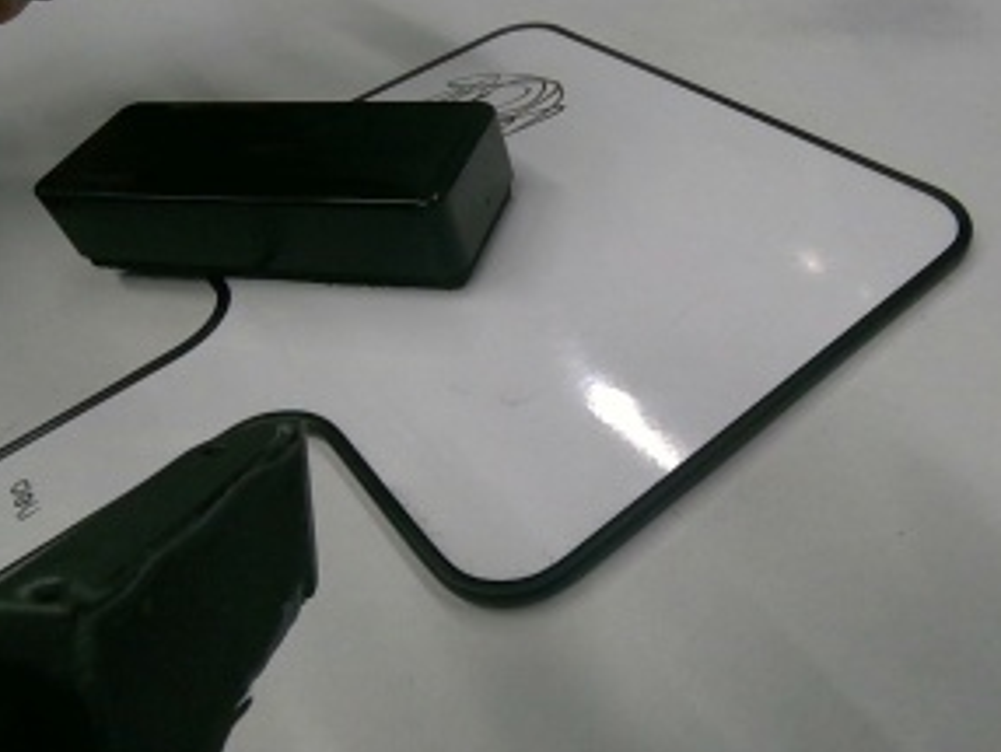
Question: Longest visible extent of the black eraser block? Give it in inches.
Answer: Around 5.1 in, longest side.

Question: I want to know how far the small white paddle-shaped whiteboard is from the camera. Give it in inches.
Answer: I'd estimate 7.6 in.

